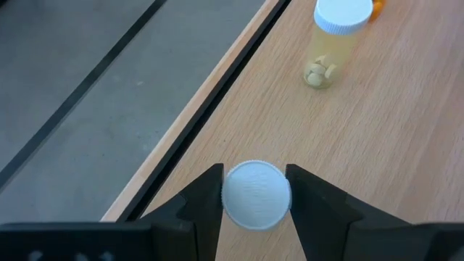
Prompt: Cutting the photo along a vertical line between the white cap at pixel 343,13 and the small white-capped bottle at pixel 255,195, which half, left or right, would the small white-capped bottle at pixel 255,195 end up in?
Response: left

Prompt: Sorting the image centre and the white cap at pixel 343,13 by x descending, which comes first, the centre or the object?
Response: the object

